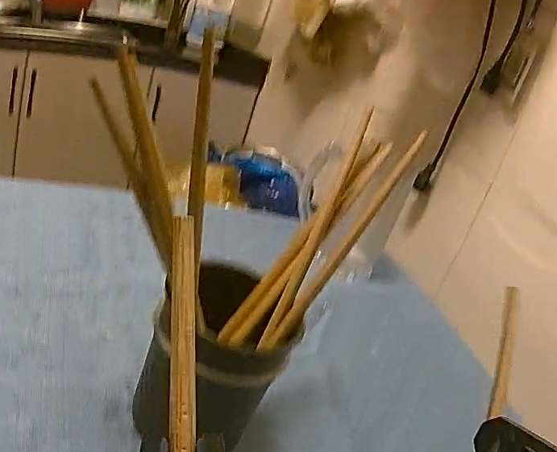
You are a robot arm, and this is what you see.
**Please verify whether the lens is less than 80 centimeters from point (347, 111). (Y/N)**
N.

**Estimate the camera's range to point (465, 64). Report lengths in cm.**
Looks like 73.7 centimeters.

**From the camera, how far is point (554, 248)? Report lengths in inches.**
Depth: 23.7 inches.

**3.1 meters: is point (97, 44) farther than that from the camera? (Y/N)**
N.

